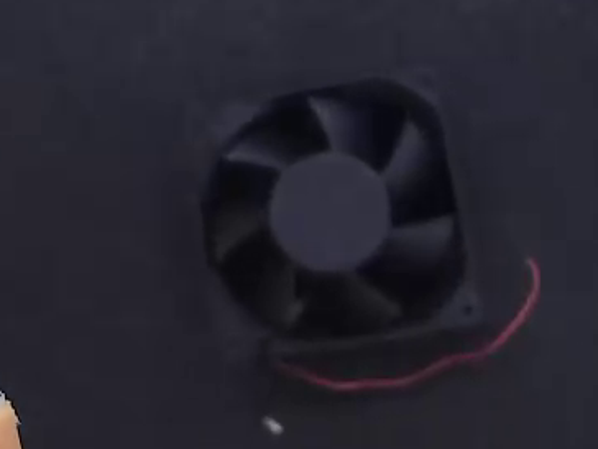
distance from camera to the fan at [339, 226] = 31.5 centimeters
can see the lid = nope
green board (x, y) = no green board visible
